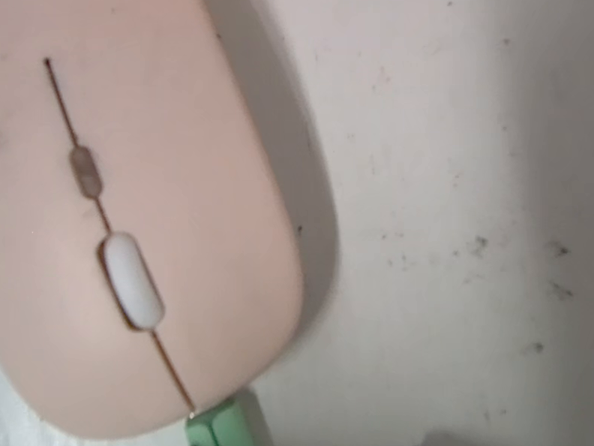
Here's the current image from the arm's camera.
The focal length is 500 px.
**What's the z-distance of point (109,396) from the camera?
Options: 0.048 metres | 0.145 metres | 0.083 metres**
0.083 metres

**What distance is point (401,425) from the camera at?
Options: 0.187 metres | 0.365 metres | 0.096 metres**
0.096 metres

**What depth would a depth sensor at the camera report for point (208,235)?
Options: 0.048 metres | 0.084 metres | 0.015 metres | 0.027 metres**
0.084 metres

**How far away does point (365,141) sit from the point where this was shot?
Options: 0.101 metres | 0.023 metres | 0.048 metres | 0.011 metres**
0.101 metres

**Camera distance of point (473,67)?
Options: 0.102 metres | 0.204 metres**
0.102 metres

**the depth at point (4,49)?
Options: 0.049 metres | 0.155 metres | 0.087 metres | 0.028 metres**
0.087 metres

